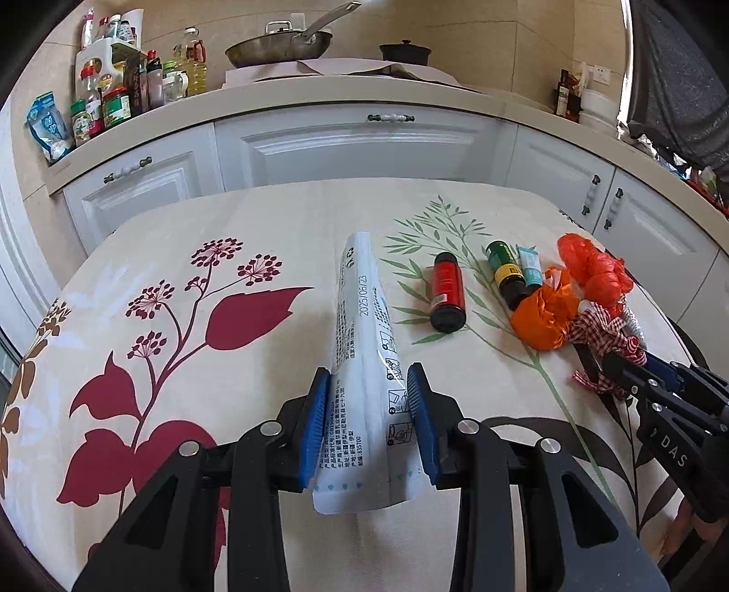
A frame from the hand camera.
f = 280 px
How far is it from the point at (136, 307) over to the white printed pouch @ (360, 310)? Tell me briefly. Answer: About 21.4 centimetres, straight-line.
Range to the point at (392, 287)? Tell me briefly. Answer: It's about 20.9 centimetres away.
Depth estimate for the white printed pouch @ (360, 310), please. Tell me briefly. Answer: It's about 11.9 centimetres away.
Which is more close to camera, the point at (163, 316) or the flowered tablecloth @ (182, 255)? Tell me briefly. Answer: The point at (163, 316) is closest.
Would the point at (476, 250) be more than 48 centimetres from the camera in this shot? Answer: no
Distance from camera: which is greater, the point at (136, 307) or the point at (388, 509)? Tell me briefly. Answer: The point at (136, 307) is more distant.
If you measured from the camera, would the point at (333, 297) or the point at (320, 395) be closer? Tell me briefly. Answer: the point at (320, 395)
